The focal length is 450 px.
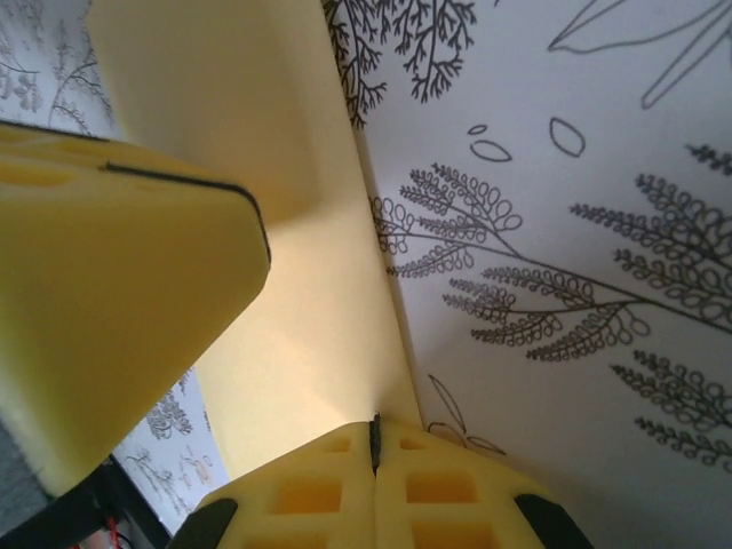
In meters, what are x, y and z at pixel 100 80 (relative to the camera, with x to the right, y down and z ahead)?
(-0.084, -0.060, 0.137)

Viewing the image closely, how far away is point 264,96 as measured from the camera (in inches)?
3.34

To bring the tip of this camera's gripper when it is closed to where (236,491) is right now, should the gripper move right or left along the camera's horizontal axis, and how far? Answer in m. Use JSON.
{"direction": "left", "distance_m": 0.020}

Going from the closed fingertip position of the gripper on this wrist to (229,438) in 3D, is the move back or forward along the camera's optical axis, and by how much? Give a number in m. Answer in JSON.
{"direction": "forward", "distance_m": 0.063}

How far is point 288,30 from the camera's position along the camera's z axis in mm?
76

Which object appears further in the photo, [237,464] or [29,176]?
[237,464]

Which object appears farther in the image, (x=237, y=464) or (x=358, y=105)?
(x=237, y=464)

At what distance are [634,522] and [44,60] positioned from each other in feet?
0.718

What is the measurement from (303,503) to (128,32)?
0.119 metres

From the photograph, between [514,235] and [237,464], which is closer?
[514,235]

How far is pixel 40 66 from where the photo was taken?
0.549 ft

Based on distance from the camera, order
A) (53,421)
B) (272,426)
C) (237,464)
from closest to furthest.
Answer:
(53,421)
(272,426)
(237,464)

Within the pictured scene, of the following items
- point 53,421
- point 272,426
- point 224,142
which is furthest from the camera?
point 272,426

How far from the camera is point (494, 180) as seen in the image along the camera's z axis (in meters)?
0.063

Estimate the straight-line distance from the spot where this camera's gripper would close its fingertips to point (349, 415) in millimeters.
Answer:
11

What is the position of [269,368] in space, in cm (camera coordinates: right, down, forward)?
(-2.7, 2.5, 12.0)

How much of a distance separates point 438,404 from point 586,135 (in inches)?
2.07

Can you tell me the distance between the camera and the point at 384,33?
6.7 cm

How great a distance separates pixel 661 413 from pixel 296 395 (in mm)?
81

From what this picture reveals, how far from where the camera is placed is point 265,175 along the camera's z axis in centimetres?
9.2

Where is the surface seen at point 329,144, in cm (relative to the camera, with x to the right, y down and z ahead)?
(-0.7, -2.3, 7.9)

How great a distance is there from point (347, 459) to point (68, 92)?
6.44 inches

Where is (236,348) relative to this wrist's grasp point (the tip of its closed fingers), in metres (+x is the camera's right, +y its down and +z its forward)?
(-0.039, -0.014, 0.034)

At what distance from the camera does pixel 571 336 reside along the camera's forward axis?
0.062 m

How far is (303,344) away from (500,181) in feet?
0.202

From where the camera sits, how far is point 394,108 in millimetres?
70

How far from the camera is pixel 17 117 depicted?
20.8cm
